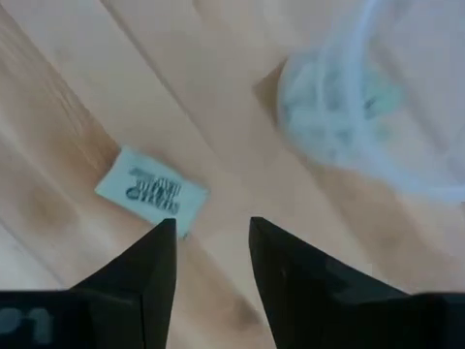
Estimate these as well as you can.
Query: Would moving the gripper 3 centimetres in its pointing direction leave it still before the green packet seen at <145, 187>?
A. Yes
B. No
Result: A
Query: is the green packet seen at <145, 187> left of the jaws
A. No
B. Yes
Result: B
